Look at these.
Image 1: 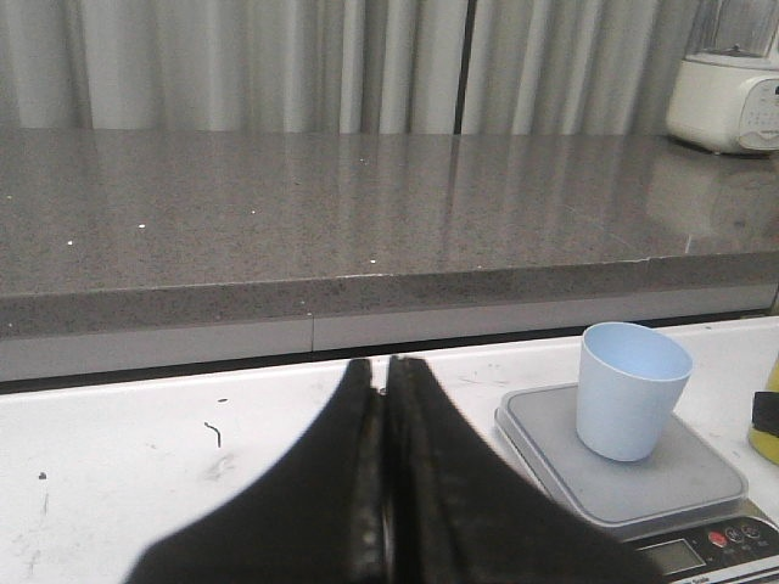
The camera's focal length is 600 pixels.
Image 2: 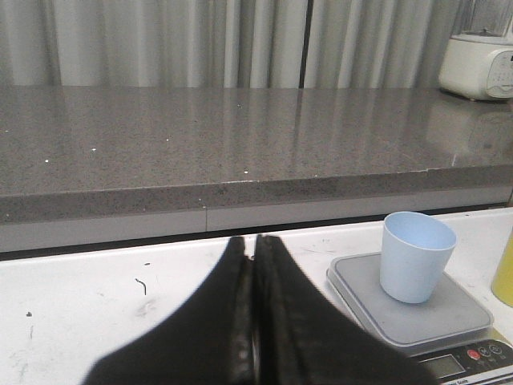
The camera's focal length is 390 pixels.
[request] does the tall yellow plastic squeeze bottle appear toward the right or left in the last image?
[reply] Right
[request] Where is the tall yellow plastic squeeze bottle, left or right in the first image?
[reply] Right
